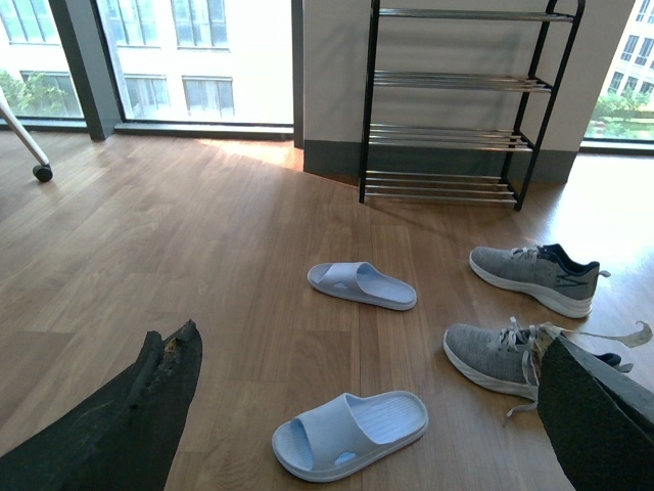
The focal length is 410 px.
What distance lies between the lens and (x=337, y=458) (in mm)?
560

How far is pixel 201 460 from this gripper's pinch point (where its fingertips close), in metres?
0.587

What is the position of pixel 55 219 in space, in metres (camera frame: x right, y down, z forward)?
(-0.785, -0.092, 1.174)

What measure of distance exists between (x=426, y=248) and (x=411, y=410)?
0.490 m

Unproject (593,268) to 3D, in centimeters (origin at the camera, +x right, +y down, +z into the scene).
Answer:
(54.2, 3.5, 82.1)

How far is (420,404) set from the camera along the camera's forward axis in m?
0.638

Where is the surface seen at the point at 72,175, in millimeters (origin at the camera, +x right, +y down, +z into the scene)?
(-903, -269, 1437)

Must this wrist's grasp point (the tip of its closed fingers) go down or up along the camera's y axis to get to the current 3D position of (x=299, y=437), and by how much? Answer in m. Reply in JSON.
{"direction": "down", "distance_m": 0.248}

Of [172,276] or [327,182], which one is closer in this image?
[172,276]

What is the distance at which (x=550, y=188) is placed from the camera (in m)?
1.348

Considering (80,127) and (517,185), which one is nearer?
(517,185)

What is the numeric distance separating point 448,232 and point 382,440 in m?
0.652

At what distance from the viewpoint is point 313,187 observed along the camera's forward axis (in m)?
1.336

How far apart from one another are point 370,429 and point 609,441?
56.7 cm

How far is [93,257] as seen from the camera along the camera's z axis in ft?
3.298

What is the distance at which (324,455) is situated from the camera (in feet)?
1.827

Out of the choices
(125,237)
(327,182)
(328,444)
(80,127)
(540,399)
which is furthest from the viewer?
(80,127)

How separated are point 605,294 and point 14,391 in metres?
1.163

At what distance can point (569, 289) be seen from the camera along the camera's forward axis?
83.5 centimetres

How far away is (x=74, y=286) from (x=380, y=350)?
2.270ft

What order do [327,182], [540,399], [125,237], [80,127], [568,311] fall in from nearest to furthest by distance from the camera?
[540,399], [568,311], [125,237], [327,182], [80,127]

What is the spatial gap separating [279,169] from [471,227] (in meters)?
0.708

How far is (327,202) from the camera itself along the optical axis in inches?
49.14

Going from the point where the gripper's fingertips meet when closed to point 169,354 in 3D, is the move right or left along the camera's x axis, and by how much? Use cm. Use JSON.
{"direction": "left", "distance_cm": 4.1}

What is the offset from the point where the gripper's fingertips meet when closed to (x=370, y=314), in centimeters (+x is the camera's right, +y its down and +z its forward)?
(8.1, 10.6, 72.5)

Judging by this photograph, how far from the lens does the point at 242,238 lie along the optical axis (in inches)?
42.12

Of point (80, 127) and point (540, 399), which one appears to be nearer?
point (540, 399)
